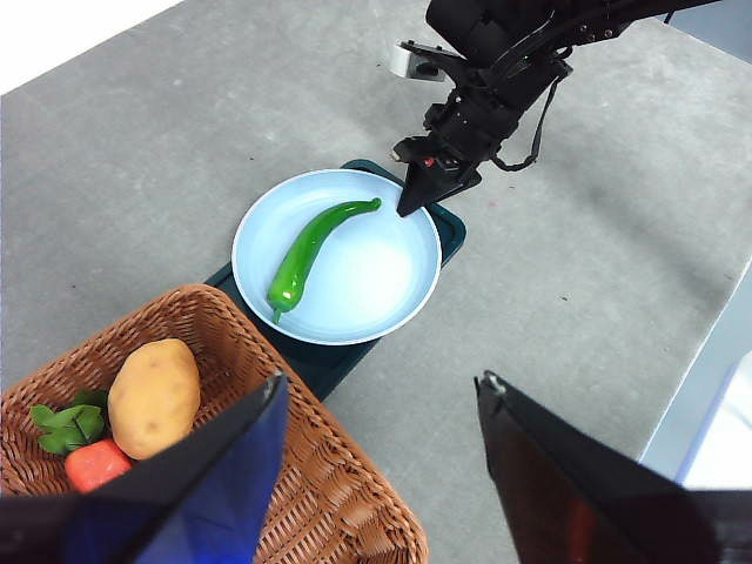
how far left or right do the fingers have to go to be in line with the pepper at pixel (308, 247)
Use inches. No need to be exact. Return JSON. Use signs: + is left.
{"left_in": 3}

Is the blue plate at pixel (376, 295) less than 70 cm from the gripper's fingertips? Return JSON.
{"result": true}

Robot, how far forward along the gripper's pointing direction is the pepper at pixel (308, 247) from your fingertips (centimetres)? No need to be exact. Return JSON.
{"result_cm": 39}

